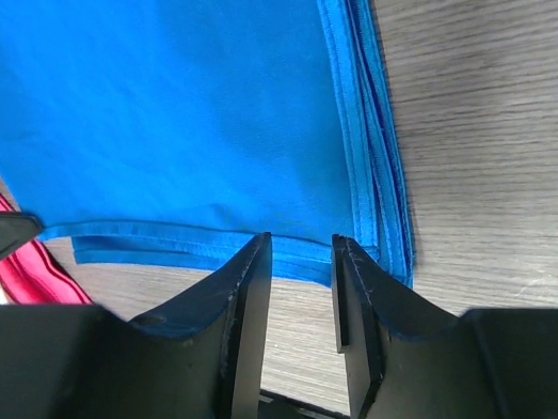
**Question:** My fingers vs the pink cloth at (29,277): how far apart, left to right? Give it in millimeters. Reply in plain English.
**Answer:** The sideways correction needed to align the end effector with the pink cloth at (29,277) is 254 millimeters to the left.

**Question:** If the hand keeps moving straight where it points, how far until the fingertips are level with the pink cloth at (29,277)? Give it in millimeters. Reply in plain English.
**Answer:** Projected onto the approach axis, the distance from the fingertips to the pink cloth at (29,277) comes to 103 millimeters.

